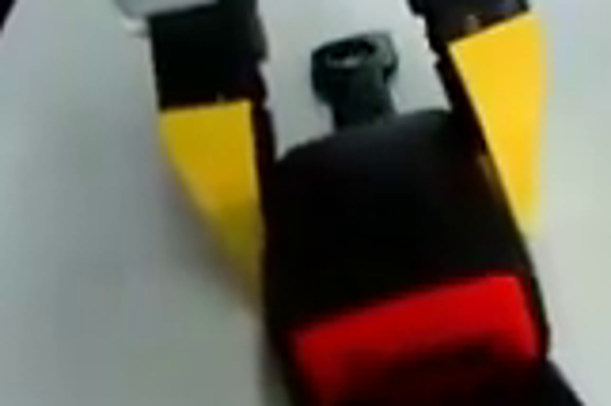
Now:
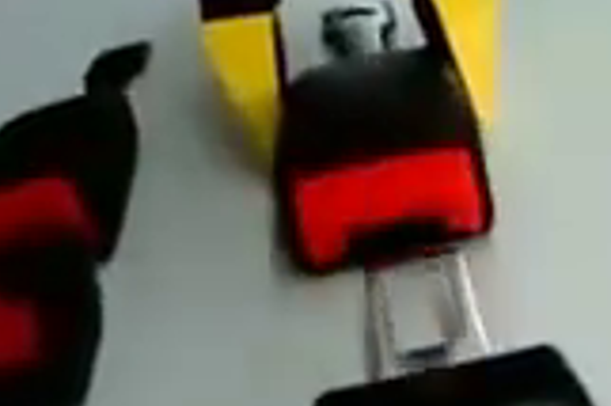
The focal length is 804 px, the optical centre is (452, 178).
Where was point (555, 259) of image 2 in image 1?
out of view
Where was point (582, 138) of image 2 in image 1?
out of view
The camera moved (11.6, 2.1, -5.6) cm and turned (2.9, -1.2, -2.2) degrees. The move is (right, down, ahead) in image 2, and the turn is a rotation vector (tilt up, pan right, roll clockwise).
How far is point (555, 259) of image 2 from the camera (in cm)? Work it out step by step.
In image 1: out of view, so can't triangulate
Estimated depth ≈ 19.0 cm
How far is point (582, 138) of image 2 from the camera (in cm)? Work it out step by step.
In image 1: out of view, so can't triangulate
Estimated depth ≈ 23.2 cm
